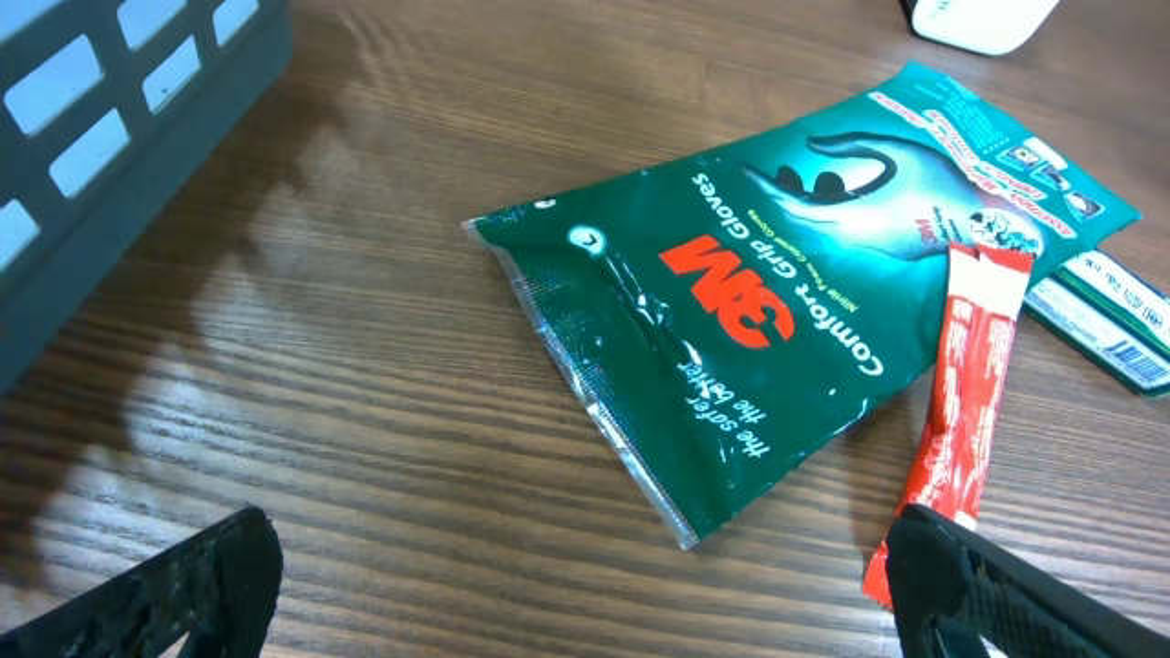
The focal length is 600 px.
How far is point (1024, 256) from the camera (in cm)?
24.5
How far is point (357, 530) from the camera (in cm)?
17.1
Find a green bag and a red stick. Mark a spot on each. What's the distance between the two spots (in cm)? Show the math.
Green bag: pixel (770, 313), depth ≈ 22.3 cm
Red stick: pixel (960, 412), depth ≈ 21.2 cm
Offset across the image ≈ 7.4 cm
Depth offset = 22.3 − 21.2 = 1.1 cm
Total distance = √(offset across the image² + depth offset²) = √(7.4² + 1.1²) = 7.5 cm
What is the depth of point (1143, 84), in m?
0.443
